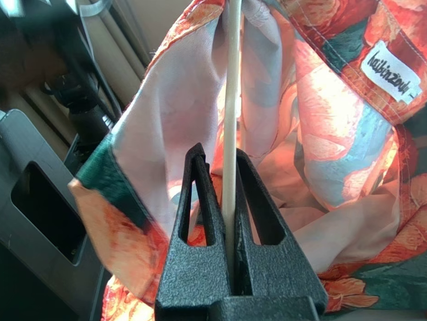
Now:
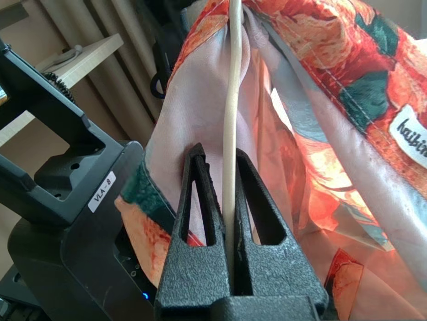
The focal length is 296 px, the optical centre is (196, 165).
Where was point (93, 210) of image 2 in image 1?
out of view
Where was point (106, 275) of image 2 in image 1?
[8, 219]
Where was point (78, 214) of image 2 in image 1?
out of view
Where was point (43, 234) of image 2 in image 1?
out of view
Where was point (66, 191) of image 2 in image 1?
out of view
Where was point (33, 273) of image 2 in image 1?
out of view
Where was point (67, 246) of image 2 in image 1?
out of view
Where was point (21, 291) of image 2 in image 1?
out of view
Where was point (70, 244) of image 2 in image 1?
out of view
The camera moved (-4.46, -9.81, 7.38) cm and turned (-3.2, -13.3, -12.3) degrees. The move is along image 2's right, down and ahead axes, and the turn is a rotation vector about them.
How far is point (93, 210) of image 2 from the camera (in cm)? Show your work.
In image 1: out of view, so can't triangulate
Estimated depth ≈ 25.3 cm
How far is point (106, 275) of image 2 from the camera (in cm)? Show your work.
In image 1: (8, 219)
Lens distortion: small
Corrected for the turn = (8, 219) rotated by (3.2, 13.3, 12.3) degrees = (89, 168)
Disparity in y = 168 − 275 = -107 px
Pixels from centre = 168 − 165 = 3 px
Depth = (focal length × move down − pixels from centre × move ahead) ÷ disparity = (296 × (-9.81) − 3 × 7.38) ÷ (-107) = (-2903.76 − 22.14) ÷ (-107) = -2925.9 ÷ (-107) = 27.3 cm
